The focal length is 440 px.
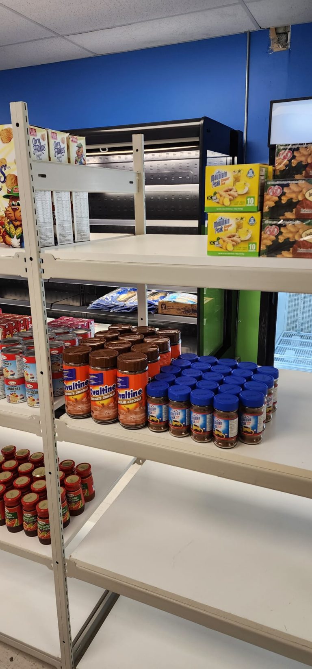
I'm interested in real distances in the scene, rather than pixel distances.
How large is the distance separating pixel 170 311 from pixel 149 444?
234 centimetres

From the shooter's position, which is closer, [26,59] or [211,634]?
[211,634]

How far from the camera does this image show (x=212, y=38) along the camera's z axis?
3658 millimetres

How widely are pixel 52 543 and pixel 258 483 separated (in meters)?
0.78

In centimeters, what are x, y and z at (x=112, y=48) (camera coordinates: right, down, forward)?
(-39, -253, 391)

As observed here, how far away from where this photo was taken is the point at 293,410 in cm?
151

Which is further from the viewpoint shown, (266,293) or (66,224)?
(266,293)

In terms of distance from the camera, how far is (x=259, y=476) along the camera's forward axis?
1156 mm

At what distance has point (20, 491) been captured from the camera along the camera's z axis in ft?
5.71

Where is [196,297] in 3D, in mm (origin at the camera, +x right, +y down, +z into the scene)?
(332, -304, 3623)

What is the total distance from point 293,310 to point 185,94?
2.21m

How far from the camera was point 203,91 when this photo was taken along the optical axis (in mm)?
3824

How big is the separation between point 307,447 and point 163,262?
66 cm

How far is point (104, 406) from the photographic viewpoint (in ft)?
4.47

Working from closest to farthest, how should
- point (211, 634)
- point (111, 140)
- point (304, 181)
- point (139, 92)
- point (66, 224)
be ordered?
point (304, 181)
point (66, 224)
point (211, 634)
point (111, 140)
point (139, 92)

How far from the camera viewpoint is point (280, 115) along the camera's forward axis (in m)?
3.58

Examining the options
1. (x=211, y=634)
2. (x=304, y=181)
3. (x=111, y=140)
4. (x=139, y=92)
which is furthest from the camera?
(x=139, y=92)

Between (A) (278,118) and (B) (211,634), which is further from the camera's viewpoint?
(A) (278,118)

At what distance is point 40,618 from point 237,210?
1.79 m

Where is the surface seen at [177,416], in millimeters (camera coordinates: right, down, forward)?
(64, 240, 1291)

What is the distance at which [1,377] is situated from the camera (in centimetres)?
160

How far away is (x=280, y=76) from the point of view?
11.6 feet

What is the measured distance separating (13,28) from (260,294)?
9.55 feet
